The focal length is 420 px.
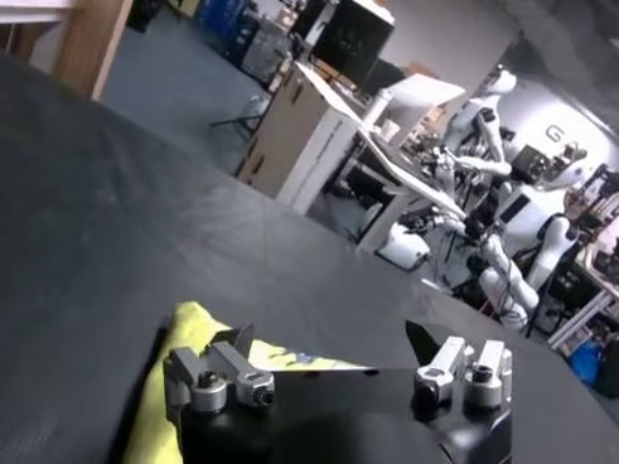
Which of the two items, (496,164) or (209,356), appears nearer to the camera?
(209,356)

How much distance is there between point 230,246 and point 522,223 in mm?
1848

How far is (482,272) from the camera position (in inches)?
82.06

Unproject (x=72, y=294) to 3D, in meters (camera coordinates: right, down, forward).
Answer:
(-0.161, 0.042, 0.281)

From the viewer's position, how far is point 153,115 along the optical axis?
9.132 ft

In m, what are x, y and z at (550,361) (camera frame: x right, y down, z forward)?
(0.437, 0.234, 0.739)

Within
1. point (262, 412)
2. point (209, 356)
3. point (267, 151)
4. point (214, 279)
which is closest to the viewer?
point (262, 412)

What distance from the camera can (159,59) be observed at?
3916mm

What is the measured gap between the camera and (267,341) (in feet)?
1.172

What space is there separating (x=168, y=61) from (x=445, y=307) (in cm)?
415.0

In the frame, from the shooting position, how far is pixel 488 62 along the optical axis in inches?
255.00

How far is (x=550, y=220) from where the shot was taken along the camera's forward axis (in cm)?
183.9

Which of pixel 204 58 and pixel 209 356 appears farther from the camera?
pixel 204 58

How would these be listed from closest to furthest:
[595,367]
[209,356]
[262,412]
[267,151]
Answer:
[262,412]
[209,356]
[267,151]
[595,367]

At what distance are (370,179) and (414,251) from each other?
1.339 metres

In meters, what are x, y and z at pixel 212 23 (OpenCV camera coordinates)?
(-1.516, -3.256, 6.471)

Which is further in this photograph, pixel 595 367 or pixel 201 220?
pixel 595 367

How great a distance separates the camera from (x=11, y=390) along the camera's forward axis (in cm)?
21.3

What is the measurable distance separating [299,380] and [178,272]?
217 millimetres

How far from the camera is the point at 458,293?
2.283 meters

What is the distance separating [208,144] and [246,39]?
3.681 m

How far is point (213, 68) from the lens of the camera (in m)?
4.903

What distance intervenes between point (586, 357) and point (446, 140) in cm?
220.5
